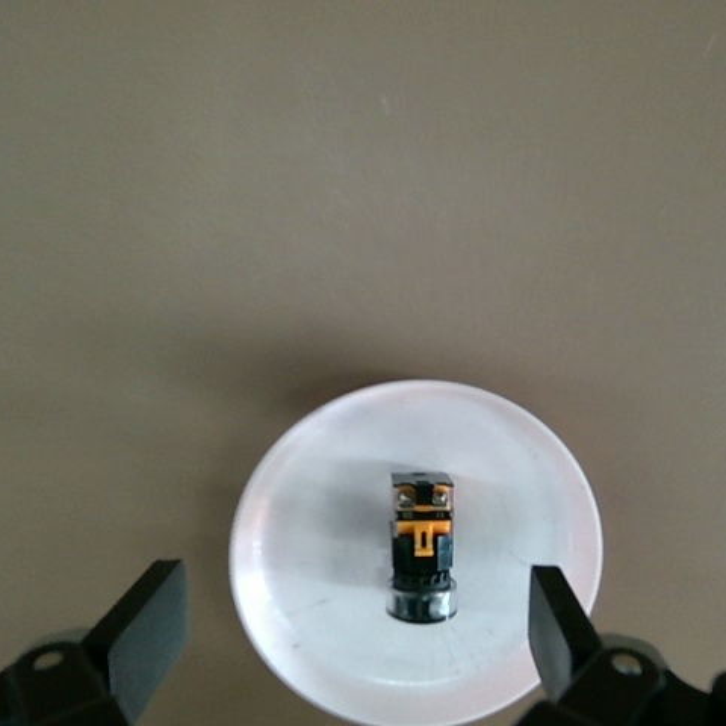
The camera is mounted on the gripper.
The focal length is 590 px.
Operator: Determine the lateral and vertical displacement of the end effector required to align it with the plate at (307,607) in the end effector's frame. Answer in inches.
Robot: Left by 1.5 in, down by 3.3 in.
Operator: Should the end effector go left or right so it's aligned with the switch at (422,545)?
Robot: Right.
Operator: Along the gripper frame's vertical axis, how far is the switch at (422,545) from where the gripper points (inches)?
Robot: Down by 1.4 in.
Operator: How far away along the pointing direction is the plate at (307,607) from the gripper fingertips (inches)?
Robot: Around 5.3 in.
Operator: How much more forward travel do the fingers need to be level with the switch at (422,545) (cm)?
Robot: Around 10.3 cm.
